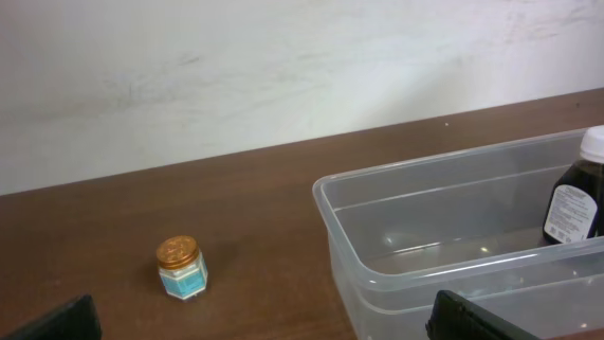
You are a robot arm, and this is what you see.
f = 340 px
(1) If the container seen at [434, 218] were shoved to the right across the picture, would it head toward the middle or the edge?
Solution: the edge
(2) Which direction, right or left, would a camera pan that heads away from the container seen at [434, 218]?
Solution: left
